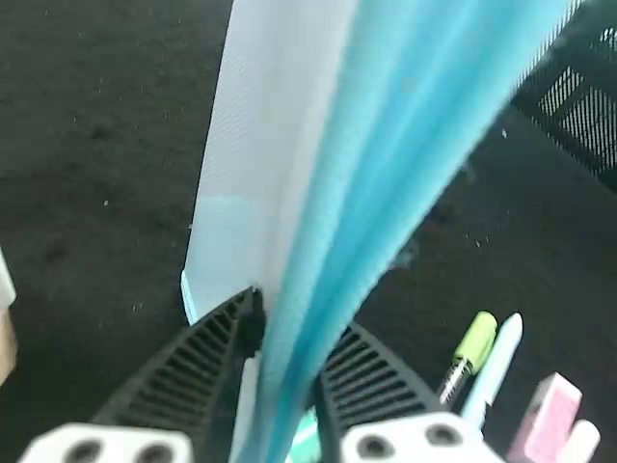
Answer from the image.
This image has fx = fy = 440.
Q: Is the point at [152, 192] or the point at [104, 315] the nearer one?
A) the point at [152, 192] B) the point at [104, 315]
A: B
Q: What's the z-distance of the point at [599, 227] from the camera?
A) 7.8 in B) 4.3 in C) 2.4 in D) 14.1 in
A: D
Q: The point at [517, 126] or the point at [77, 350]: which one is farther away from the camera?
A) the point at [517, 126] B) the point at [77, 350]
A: A
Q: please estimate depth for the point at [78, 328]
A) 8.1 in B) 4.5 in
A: A
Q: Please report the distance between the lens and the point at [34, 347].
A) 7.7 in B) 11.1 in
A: A
